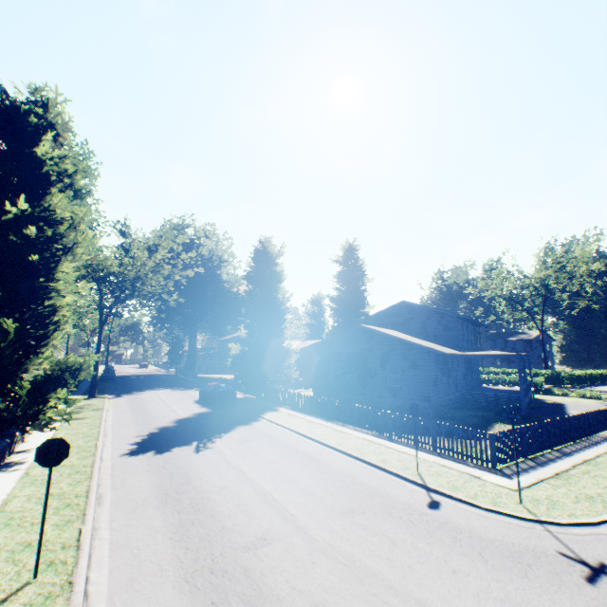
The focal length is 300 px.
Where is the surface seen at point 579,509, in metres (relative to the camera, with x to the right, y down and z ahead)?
(7.34, 5.48, 8.06)

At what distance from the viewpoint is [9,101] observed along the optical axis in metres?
13.6

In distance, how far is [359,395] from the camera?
24.3 m

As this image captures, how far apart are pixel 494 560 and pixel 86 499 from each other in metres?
10.00

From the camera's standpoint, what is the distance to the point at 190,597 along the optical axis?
509 cm

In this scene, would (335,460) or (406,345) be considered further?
(406,345)

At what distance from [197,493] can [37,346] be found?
852 centimetres

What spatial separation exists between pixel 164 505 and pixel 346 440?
859cm

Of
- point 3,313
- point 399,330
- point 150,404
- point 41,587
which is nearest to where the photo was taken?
point 41,587

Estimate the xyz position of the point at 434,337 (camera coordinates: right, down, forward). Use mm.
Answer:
(13356, 3423, 30859)

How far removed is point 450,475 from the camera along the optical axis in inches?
405

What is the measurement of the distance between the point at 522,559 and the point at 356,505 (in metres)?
3.73

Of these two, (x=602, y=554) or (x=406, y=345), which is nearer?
(x=602, y=554)

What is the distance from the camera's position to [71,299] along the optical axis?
13.1m

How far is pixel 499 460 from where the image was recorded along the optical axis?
37.5 ft

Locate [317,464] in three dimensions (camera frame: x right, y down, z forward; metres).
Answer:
(0.52, 6.10, 11.52)

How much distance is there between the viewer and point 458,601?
5055 millimetres

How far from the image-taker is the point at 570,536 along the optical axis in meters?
6.98

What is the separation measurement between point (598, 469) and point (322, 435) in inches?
420

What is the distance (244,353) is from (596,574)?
24083mm

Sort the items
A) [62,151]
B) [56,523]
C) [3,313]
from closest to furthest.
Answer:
1. [56,523]
2. [3,313]
3. [62,151]

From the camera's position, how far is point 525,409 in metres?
23.6

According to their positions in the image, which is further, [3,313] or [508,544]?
[3,313]
